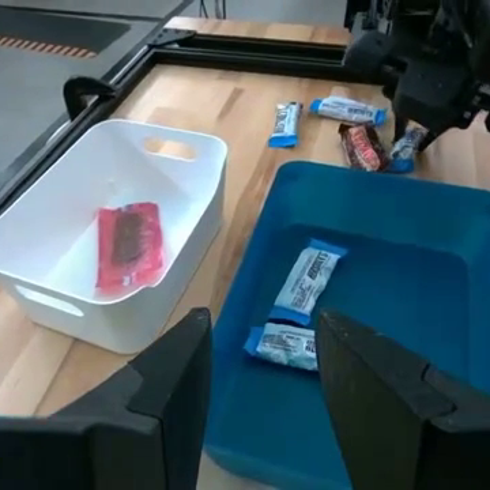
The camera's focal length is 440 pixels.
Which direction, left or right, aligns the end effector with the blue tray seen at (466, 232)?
Right.
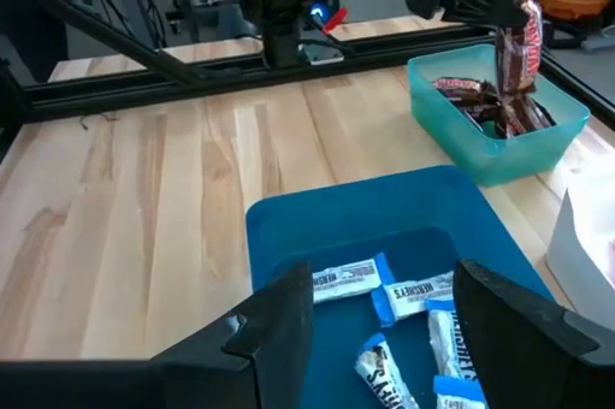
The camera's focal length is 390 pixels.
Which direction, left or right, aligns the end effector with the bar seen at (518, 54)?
Right.
